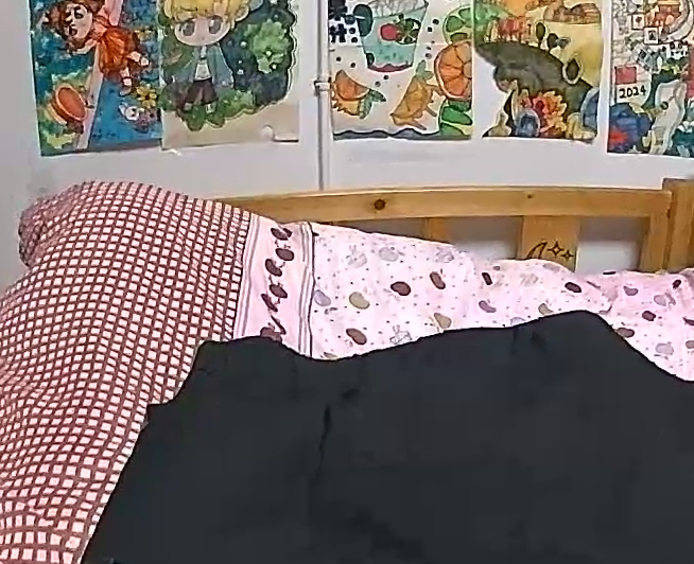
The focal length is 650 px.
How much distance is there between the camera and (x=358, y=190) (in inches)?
45.89

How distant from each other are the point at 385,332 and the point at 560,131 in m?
0.781

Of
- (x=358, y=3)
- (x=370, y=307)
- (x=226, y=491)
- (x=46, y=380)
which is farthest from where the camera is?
(x=358, y=3)

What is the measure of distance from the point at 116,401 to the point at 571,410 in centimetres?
29.1

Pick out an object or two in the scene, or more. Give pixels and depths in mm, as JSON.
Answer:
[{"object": "dark garment", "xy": [531, 562], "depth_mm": 213}]

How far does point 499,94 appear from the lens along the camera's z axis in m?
1.174

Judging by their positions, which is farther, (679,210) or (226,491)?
(679,210)

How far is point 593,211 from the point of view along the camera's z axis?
3.929ft

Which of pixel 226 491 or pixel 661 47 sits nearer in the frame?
pixel 226 491

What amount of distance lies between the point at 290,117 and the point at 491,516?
1021mm

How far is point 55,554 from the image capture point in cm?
29.5

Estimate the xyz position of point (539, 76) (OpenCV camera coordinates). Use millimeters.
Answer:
(352, -398, 1164)

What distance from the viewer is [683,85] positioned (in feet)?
3.874

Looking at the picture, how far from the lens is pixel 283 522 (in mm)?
239

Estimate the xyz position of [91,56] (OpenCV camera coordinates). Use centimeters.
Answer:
(-47.1, -42.5, 109.8)

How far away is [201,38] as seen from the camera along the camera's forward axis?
3.622 ft

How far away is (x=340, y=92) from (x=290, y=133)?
0.377 ft

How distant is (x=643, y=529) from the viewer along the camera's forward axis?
8.61 inches
